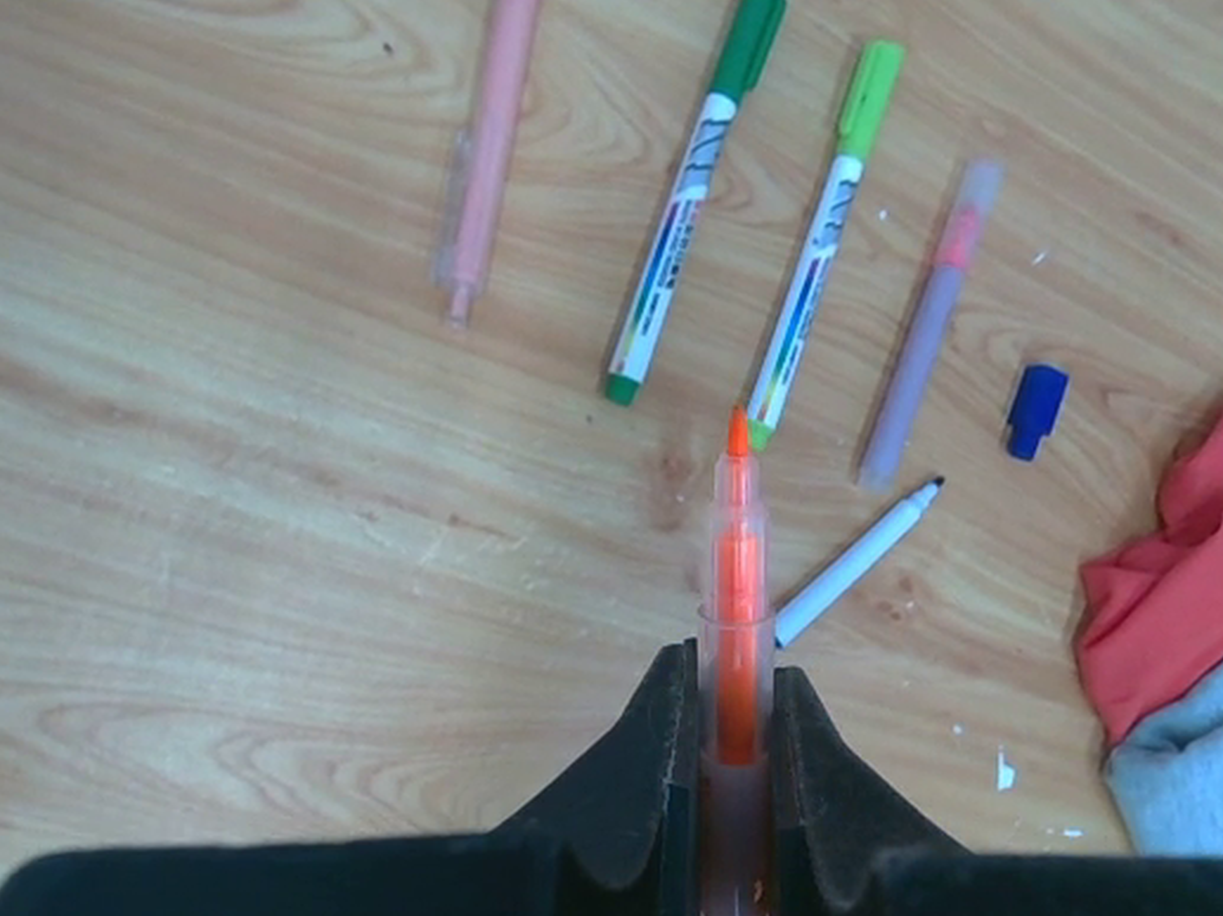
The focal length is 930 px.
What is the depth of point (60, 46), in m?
0.236
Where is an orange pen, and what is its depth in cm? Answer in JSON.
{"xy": [736, 663], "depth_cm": 11.5}
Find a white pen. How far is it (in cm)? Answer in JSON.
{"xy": [900, 521], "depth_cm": 31.6}
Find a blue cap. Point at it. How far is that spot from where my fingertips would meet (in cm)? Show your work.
Where the fingertips would meet: at (738, 675), depth ≈ 14.9 cm
Blue cap: at (1042, 391), depth ≈ 32.7 cm
Ahead = object depth - fingertip depth = 32.7 - 14.9 = 17.8 cm
Right of the fingertips ≈ 10.7 cm
Down from the fingertips ≈ -7.8 cm
Distance = sqrt(ahead^2 + right^2 + down^2) = sqrt(17.8^2 + 10.7^2 + (-7.8)^2) = 22.2 cm
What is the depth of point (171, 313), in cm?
24.8
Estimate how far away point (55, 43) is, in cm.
23.5
